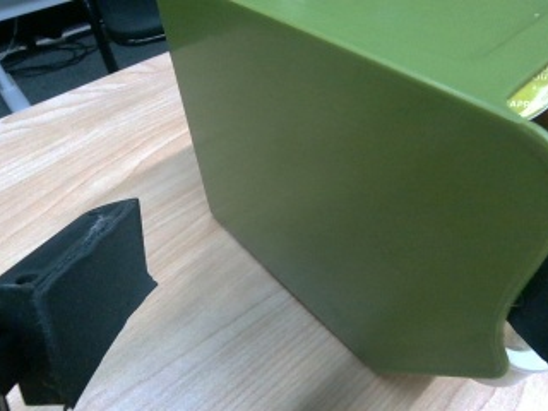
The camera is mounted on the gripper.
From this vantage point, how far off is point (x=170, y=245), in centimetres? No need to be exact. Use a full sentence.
Point (x=170, y=245) sits 20 centimetres from the camera.
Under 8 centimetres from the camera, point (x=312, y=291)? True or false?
False.
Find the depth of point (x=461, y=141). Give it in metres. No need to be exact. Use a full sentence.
Point (x=461, y=141) has a depth from the camera of 0.07 metres.
